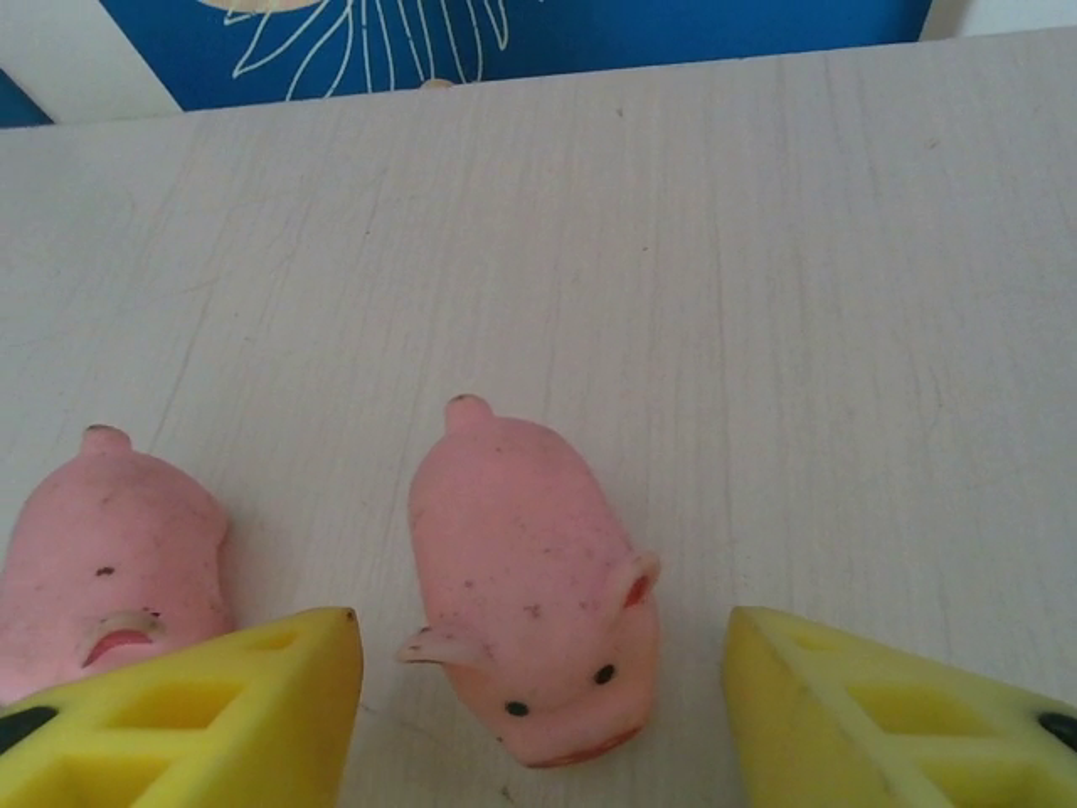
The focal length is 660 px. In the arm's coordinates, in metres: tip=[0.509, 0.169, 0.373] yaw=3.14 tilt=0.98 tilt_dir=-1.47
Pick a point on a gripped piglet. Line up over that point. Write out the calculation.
Gripped piglet: at (535, 584)
Where the gripper would land: (544, 640)
Offset right in the picture ≈ 0.002 m
Offset up in the picture ≈ 0.003 m
Picture right, in the arm's axes = (cos(yaw), sin(yaw)) = (cos(3.14), sin(3.14)) = (-1.000, 0.002)
Picture up, in the arm's axes = (-sin(yaw), cos(yaw)) = (-0.002, -1.000)
Move = offset right × picture right + offset up × picture up = 0.002 × (-1.000, 0.002) + 0.003 × (-0.002, -1.000) = (-0.002, -0.003) m
Target = tip + move = (0.509, 0.169) + (-0.002, -0.003) = (0.507, 0.166) m
Length of the move = √((-0.002)² + (-0.003)²) = 0.004 m
Lined up already (within 0.02 m)? 0.004 < 0.02, so yes
